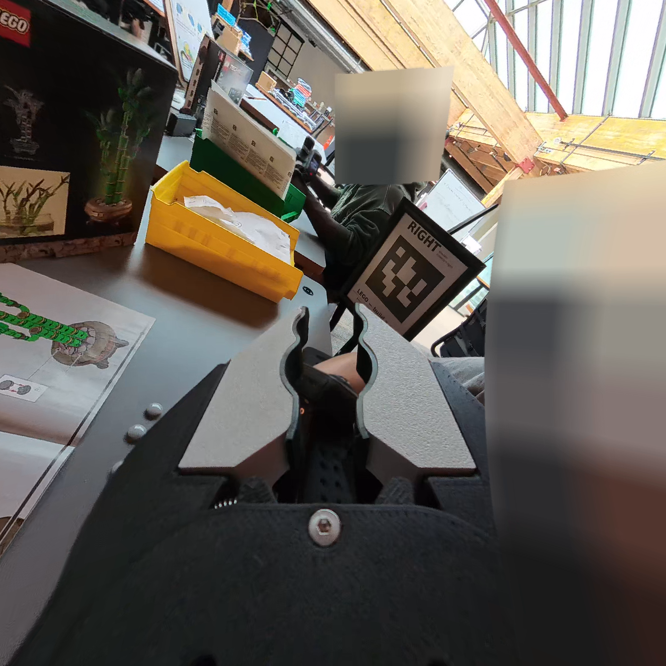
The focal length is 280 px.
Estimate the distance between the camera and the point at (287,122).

From the lens, the point at (287,122) is about 6.1 feet away.

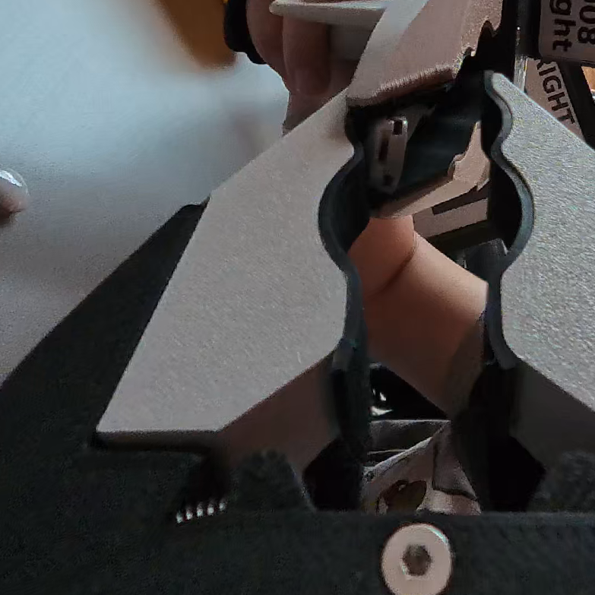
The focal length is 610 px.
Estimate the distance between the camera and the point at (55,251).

From the lens, the point at (55,251) is about 0.9 feet away.

